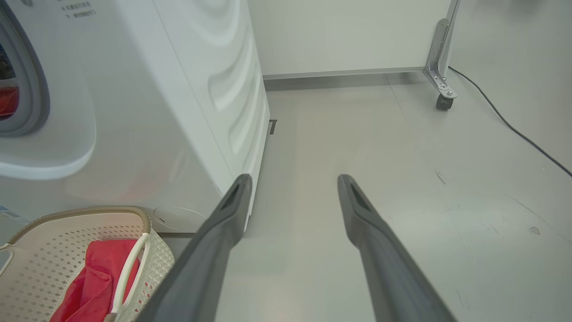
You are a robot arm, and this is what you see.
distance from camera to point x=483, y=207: 45cm.
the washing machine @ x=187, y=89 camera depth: 26cm.
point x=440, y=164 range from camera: 54cm.
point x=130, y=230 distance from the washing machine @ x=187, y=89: 32cm.
